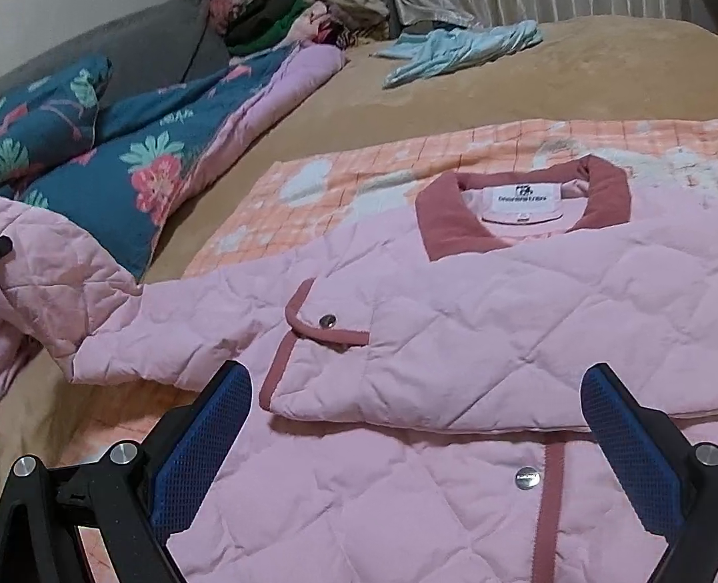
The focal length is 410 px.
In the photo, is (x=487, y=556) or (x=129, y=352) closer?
(x=487, y=556)

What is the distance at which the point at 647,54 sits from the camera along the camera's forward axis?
0.708 metres

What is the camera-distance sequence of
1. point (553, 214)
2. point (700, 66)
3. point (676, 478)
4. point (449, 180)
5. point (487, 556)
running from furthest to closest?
point (700, 66), point (449, 180), point (553, 214), point (487, 556), point (676, 478)

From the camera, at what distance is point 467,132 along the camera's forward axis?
62.0 centimetres

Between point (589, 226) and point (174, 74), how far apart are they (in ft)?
6.041

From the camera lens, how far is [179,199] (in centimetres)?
73.8

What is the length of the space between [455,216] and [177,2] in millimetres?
2114

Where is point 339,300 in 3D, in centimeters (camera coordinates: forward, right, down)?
(35.2, -1.7, 0.7)

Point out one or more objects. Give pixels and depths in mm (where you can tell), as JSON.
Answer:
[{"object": "pink quilted jacket", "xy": [486, 322], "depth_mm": 279}, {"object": "sleeve", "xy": [59, 282]}]

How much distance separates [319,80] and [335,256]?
0.999m

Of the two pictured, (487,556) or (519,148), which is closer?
(487,556)

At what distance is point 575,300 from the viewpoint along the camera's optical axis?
26.3 centimetres

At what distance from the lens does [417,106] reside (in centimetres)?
79.9

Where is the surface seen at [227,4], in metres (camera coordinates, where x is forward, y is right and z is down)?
(1.668, -0.747, -1.450)

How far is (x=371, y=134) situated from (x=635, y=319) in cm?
64.1

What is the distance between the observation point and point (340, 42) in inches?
70.22

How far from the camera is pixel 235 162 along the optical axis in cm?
90.8

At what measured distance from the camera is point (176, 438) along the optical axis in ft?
0.270
